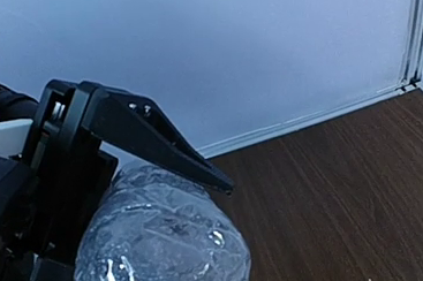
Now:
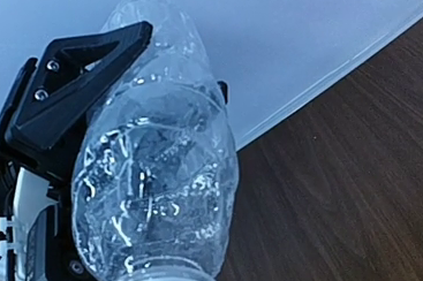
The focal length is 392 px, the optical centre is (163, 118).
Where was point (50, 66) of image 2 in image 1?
moved
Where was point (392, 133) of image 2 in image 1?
[307, 201]
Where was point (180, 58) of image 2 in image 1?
moved
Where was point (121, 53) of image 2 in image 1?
moved
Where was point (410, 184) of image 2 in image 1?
[314, 252]
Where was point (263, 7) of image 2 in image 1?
[226, 51]
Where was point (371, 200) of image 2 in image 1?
[275, 256]
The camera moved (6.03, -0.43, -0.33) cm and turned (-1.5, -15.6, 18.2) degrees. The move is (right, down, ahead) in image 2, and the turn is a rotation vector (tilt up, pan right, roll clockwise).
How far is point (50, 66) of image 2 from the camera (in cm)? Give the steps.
Same point in image 1: it moved, so can't triangulate
Depth ≈ 19.5 cm
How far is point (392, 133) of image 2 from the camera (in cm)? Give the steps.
Same point in image 1: (307, 201)
Lens distortion: too large to triangulate
Depth ≈ 43.6 cm
